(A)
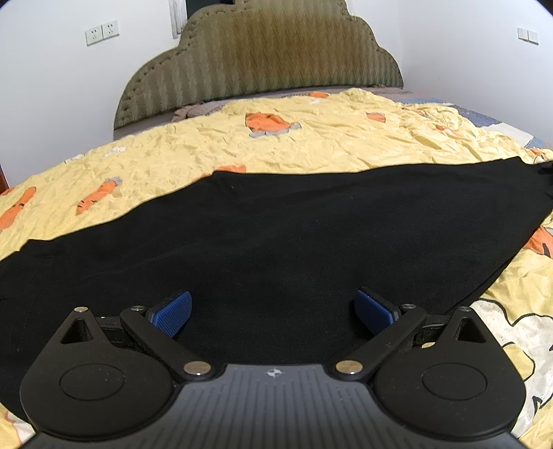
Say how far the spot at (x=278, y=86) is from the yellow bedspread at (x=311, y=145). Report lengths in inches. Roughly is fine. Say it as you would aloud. forty-seven inches
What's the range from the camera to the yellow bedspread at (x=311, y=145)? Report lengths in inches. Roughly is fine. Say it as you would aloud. fifteen inches
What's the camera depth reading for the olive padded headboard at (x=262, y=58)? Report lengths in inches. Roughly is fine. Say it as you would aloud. forty-seven inches
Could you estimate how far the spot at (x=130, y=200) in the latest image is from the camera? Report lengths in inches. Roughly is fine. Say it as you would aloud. eleven inches
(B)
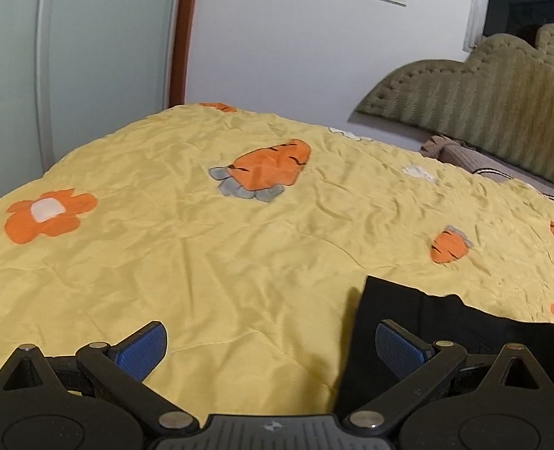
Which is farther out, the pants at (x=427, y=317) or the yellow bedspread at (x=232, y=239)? the yellow bedspread
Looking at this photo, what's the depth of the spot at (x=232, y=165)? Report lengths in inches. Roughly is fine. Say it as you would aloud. sixteen inches
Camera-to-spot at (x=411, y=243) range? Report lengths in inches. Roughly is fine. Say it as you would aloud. thirteen inches
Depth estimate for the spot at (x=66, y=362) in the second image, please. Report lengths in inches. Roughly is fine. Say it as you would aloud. three inches
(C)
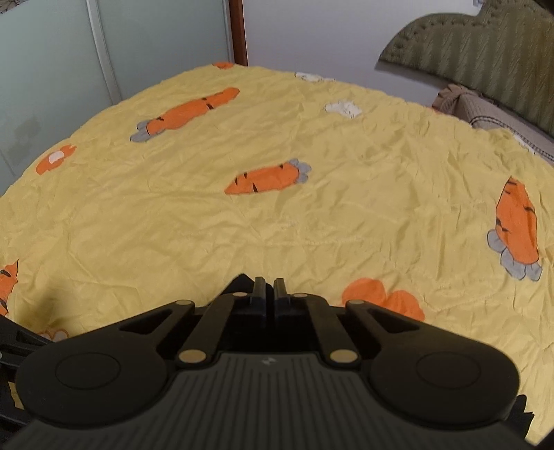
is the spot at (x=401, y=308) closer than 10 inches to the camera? yes
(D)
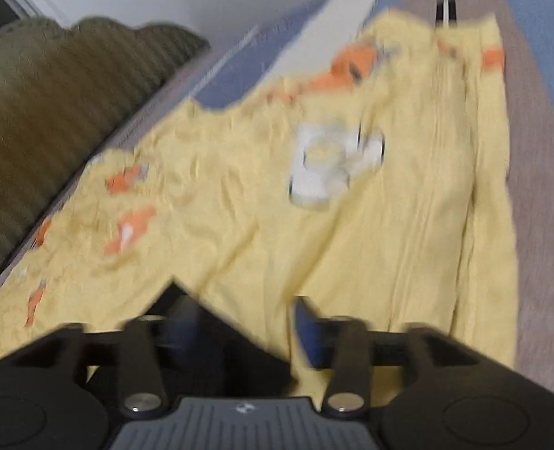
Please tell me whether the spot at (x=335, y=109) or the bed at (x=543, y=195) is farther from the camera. the spot at (x=335, y=109)
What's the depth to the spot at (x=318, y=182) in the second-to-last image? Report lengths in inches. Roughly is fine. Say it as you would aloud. ten inches
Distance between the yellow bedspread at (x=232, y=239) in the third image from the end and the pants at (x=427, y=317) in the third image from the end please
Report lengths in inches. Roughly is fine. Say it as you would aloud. seven inches
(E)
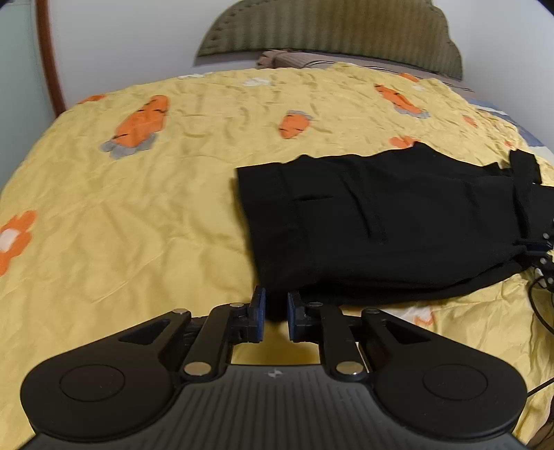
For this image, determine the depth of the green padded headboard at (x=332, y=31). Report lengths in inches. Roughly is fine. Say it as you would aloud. forty-three inches
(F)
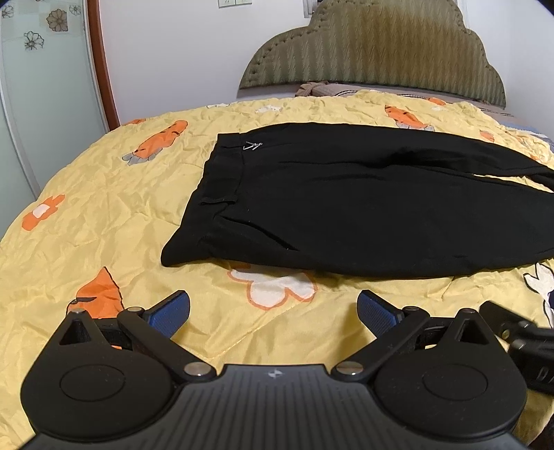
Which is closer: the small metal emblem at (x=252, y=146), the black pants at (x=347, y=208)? the black pants
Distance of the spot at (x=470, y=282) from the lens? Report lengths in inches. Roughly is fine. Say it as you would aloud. seven inches
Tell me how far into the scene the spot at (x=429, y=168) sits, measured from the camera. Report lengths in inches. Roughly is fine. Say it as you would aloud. twelve inches
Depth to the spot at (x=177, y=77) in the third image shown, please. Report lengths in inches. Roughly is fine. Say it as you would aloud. twenty inches
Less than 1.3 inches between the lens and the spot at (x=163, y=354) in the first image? no
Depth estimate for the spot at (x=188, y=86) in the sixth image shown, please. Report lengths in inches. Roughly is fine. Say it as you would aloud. forty-nine inches
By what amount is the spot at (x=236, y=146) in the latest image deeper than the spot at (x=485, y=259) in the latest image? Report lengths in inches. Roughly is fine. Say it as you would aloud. eight inches
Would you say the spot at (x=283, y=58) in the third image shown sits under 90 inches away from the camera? yes
